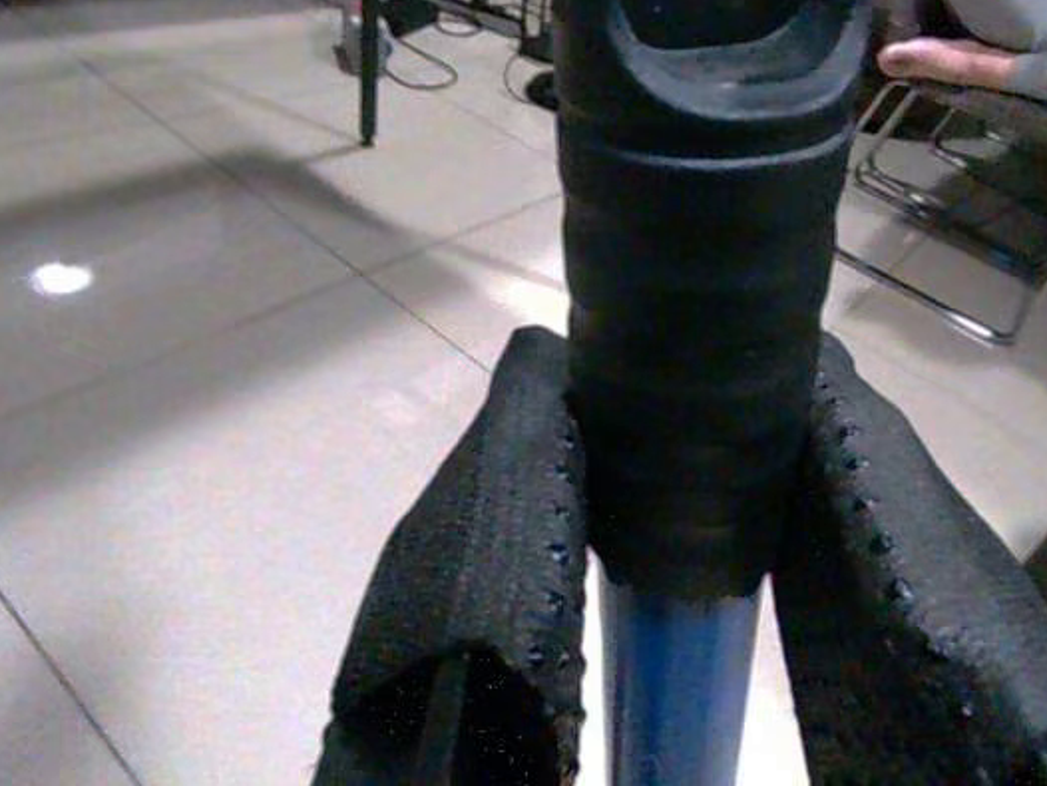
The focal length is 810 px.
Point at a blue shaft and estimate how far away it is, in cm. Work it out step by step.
Position in the image: (677, 707)
Edges: (606, 683), (749, 683)
Apparent size = 749 − 606 = 143 px
True size ≈ 1.8 cm
Depth = focal length × true size ÷ apparent size = 810 × 1.8 ÷ 143 = 10.2 cm
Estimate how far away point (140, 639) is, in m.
0.688
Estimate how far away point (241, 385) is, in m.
0.924
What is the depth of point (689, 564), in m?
0.079
